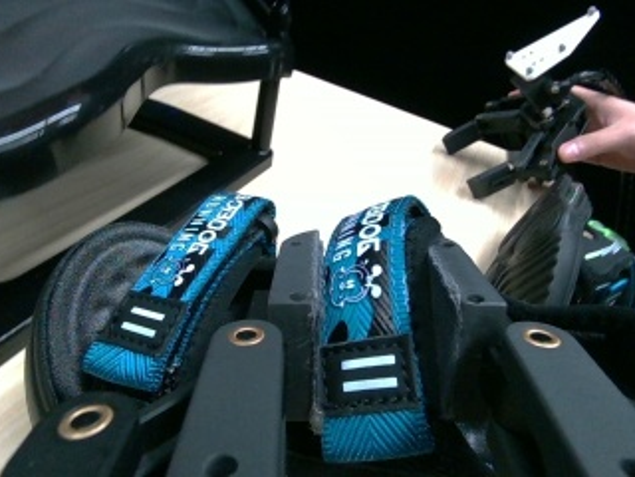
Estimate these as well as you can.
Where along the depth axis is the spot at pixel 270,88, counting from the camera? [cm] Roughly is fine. About 34 cm from the camera.
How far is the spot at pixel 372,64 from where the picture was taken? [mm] It's about 668 mm away.
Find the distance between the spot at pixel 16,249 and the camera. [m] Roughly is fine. About 0.25 m from the camera.
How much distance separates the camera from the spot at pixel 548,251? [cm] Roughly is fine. It's about 22 cm away.
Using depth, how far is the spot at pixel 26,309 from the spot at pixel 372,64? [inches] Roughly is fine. Roughly 23 in.
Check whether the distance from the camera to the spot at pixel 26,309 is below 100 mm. no
